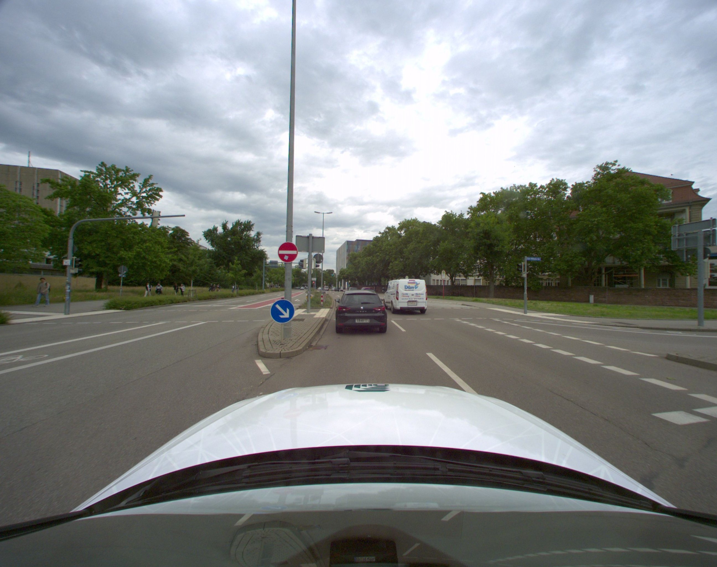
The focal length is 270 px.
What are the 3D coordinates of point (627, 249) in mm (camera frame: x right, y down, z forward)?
(32603, -3908, 33106)

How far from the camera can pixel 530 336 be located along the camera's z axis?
335 inches

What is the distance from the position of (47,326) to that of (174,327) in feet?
19.6

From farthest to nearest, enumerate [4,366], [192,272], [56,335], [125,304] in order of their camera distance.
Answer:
[192,272] > [125,304] > [56,335] > [4,366]

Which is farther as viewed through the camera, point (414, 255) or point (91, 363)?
point (414, 255)

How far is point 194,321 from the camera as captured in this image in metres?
13.2

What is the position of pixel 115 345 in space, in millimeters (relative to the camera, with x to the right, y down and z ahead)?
(-7141, 1809, 7721)

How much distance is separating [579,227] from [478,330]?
35169 mm

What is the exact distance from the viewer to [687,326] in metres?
12.6

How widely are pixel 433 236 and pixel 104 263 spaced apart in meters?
49.0

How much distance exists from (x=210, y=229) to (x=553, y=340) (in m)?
76.1

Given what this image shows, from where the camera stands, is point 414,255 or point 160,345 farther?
point 414,255

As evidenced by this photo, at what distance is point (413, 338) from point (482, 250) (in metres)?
25.0

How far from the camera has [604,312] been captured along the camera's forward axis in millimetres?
17270

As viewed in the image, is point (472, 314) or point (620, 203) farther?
point (620, 203)

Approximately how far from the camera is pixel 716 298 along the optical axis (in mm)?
30715

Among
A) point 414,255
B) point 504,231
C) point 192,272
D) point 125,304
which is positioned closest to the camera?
point 125,304

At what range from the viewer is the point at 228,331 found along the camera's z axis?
9.96 metres

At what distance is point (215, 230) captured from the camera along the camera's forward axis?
2669 inches

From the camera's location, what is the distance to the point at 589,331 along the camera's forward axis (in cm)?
1006

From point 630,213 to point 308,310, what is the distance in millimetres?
40537

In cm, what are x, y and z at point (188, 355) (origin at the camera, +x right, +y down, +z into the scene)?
(-418, 174, 641)

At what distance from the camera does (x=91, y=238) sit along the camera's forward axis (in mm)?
28587
